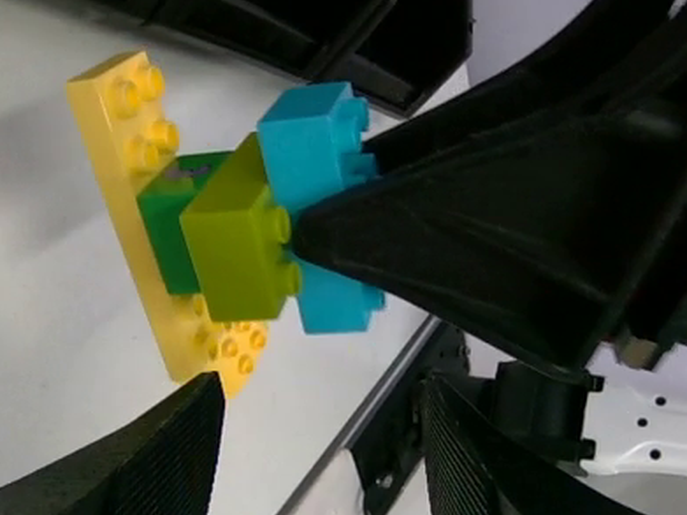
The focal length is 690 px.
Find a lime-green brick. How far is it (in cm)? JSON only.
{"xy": [236, 231], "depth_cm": 16.3}
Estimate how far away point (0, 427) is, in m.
0.27
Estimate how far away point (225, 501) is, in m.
0.39
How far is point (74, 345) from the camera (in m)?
0.30
